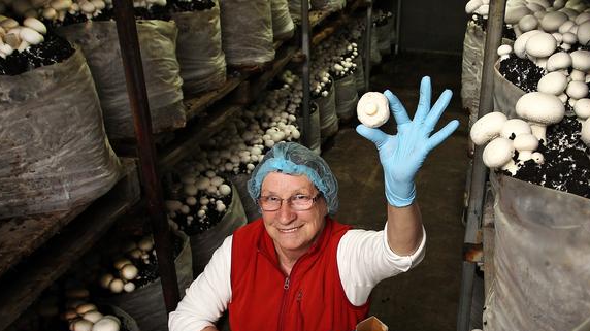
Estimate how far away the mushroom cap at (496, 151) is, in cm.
103.2
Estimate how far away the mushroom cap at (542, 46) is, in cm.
136.2
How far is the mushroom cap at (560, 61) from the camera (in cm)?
131.3
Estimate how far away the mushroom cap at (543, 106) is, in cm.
109.7
